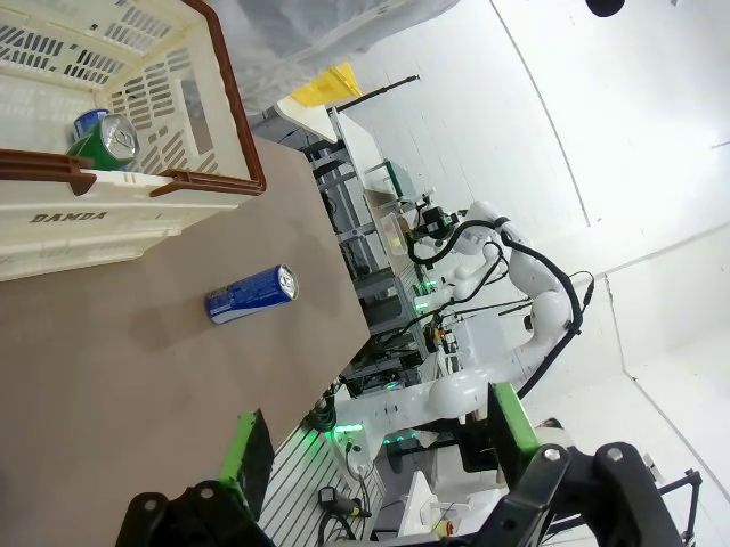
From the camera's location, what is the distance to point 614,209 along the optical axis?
353.3cm

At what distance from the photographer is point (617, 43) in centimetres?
302.4

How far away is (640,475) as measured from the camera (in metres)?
0.08

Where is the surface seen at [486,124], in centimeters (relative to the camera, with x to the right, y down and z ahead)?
(122.1, -150.6, 361.9)

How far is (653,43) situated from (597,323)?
3048 millimetres

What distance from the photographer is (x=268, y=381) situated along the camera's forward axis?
2.461 ft

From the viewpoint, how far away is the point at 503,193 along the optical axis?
3.77m

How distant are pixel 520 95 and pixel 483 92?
36.7 centimetres

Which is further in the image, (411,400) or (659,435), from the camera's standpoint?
(659,435)

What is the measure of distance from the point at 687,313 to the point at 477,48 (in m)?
3.63

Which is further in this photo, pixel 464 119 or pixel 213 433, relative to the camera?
pixel 464 119

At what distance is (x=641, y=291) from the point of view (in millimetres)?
3659

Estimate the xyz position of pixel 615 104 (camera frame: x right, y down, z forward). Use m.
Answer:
(2.509, -1.744, 3.225)

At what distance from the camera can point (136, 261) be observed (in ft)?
1.68

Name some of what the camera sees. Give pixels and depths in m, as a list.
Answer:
- green can (106, 144): 0.296 m

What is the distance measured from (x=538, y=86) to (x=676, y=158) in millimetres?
1660

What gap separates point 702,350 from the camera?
3.44 meters
